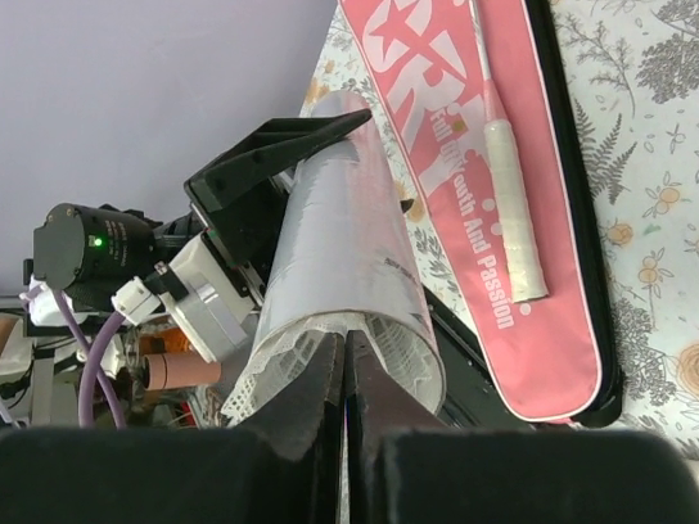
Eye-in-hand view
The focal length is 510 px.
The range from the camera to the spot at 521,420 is four hundred fifty-seven millimetres.
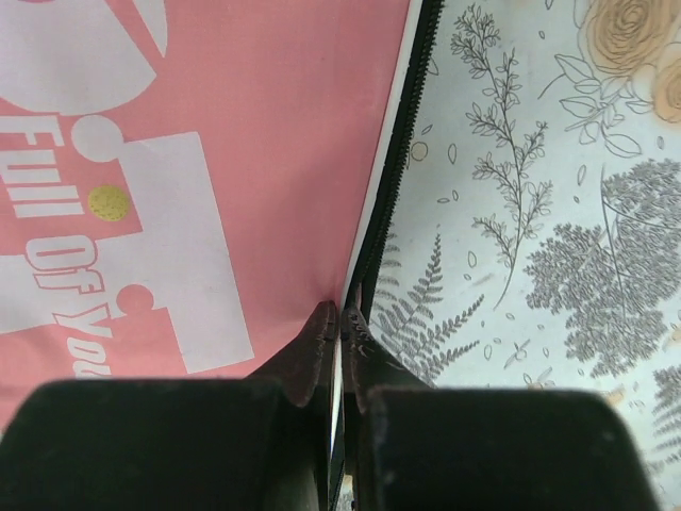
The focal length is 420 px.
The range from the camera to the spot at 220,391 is thirty-four millimetres.
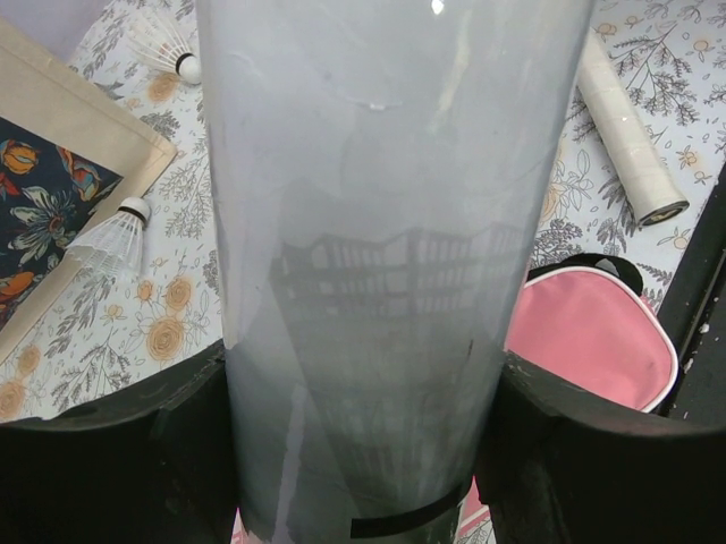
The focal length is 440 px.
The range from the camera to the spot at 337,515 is eighty-seven millimetres.
